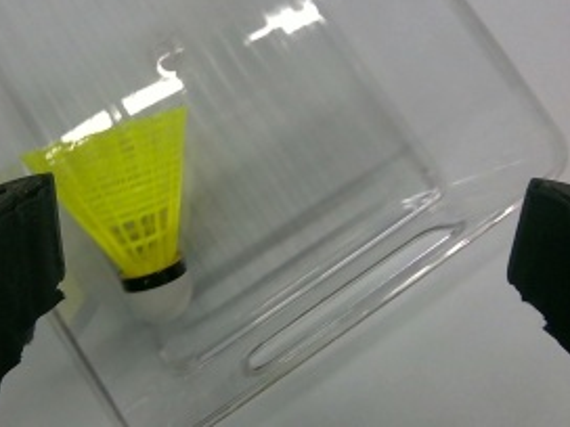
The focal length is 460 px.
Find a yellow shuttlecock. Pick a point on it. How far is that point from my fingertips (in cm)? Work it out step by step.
Where the fingertips would meet: pixel (282, 206), depth ~ 11.4 cm
Yellow shuttlecock: pixel (133, 199), depth ~ 18.5 cm
Forward = object depth - fingertip depth = 18.5 - 11.4 = 7.1 cm
Right of the fingertips ~ -5.4 cm
Down from the fingertips ~ 0.2 cm
Straight-line distance = sqrt(forward**2 + right**2 + down**2) = sqrt(7.1**2 + (-5.4)**2 + 0.2**2) = 8.9 cm
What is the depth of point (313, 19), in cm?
22.2
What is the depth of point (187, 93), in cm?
21.4
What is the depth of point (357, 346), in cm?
20.2
